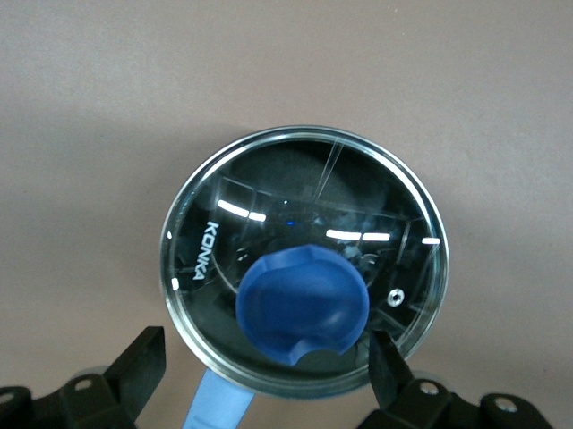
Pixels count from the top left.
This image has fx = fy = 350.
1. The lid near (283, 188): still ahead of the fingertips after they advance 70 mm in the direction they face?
Yes
